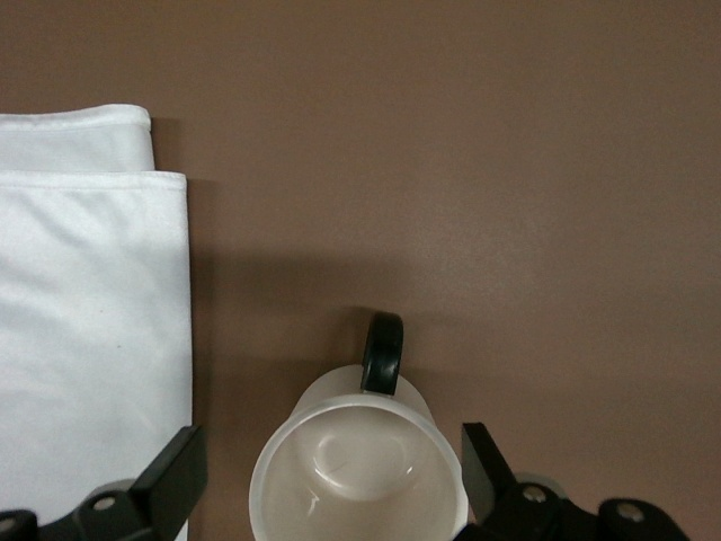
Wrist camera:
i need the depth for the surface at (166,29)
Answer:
Maybe 10.6 in.
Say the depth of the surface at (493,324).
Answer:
Its depth is about 10.6 in.
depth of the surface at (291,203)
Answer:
Roughly 10.7 in.
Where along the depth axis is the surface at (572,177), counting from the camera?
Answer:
About 10.5 in from the camera.
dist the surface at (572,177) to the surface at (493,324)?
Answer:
It's about 4.0 in.
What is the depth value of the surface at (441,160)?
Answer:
That's 10.6 in.
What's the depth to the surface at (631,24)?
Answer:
The camera is 10.4 in from the surface at (631,24).
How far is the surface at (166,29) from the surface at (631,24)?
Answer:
About 11.3 in.
